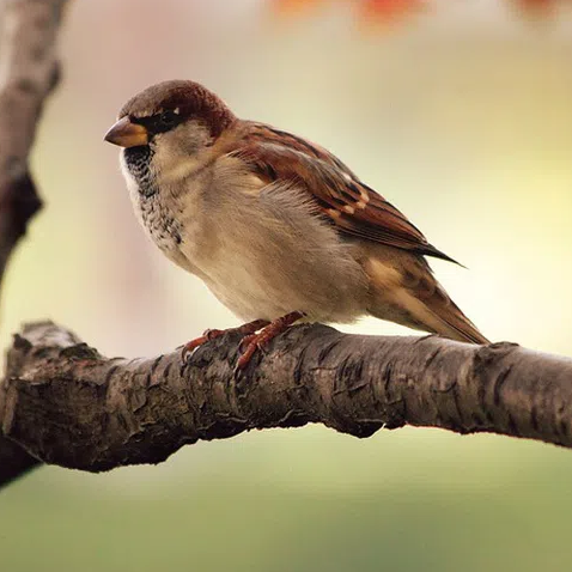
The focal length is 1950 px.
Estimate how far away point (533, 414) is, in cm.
42.4
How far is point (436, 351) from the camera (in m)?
0.450
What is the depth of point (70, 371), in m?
0.527
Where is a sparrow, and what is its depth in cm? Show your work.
Position in the image: (273, 220)
Edges: (115, 123), (486, 344)
Size in the image = √((486 − 115)² + (344 − 123)²) = 432 px
Physical size ≈ 13.0 cm
Distance = focal length × physical size / size in the image = 1950 × 13.0 / 432 = 58.7 cm
